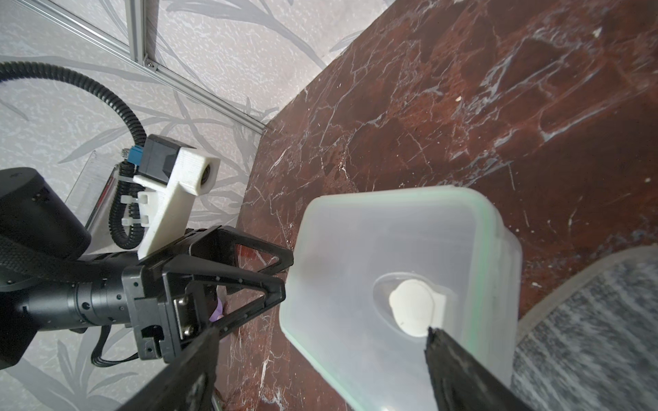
<question>For this image, determine the depth of point (535, 269). [cm] No need to be exact. Tell me briefly.</question>
<answer>Estimated at 15 cm.</answer>
<question>depth of point (497, 158)
[cm] No need to be exact. Tell me briefly.</question>
<answer>Point (497, 158) sits about 19 cm away.</answer>
<question>In terms of distance from the camera, does point (400, 78) exceed point (360, 23)?</question>
<answer>No.</answer>
<question>Guess how far point (470, 350) is from the lens. [cm] No need to be exact. Tell me briefly.</question>
<answer>Roughly 12 cm.</answer>
